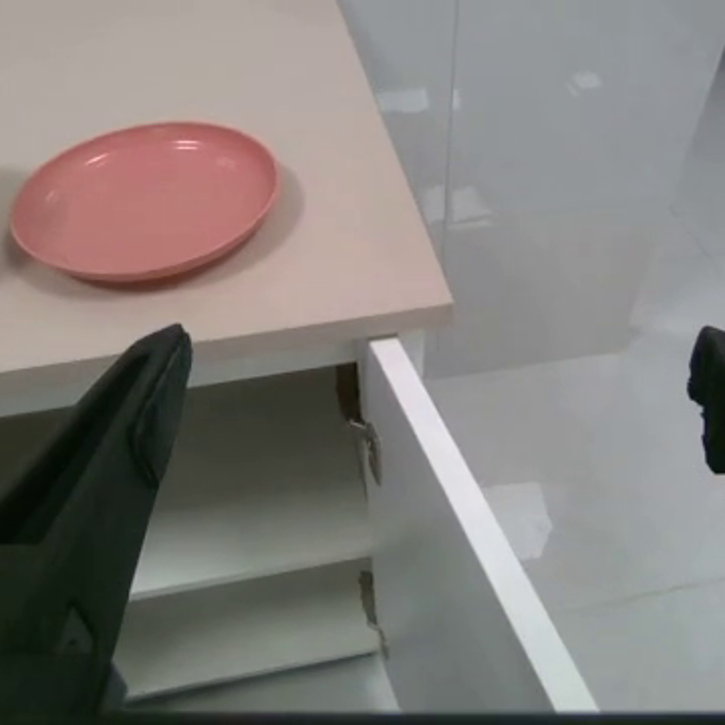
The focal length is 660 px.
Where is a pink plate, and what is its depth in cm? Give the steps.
Pixel: (146, 202)
Endpoints: (10, 222), (277, 184)
Span in the image = sqrt((277 - 10)**2 + (222 - 184)**2) = 270 px
Physical span ~ 16.6 cm
Distance from the camera = focal length * physical span / span in the image = 660 * 16.6 / 270 = 40.6 cm
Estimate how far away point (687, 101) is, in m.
1.01
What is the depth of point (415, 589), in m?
0.48
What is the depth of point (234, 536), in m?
0.67
